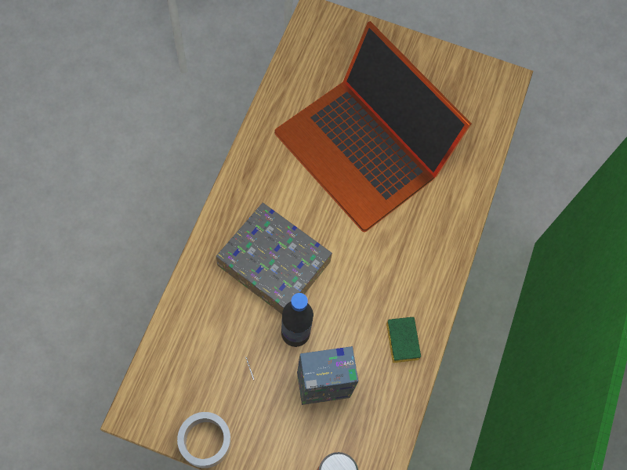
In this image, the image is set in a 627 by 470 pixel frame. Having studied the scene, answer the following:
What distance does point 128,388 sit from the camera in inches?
64.04

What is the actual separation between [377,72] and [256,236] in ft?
1.499

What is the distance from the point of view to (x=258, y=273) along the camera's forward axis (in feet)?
5.462

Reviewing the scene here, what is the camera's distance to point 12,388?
2.515m

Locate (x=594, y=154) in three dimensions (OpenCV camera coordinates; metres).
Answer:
(1.011, -0.289, 2.918)

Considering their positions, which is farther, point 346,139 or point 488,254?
point 488,254

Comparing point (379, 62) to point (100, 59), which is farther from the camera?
point (100, 59)

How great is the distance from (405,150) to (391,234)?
204 mm

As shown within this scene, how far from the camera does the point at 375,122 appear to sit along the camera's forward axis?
186.1cm

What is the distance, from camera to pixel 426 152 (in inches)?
70.73

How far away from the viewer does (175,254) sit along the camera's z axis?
106.33 inches

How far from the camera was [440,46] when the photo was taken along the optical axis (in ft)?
6.433

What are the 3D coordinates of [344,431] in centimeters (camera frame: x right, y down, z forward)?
(6.2, 39.1, 161.7)

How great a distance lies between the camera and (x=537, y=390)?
203.4 centimetres

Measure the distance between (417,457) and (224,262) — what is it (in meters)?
1.157

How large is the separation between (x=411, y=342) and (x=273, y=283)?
305 millimetres

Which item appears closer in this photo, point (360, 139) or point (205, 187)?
point (360, 139)
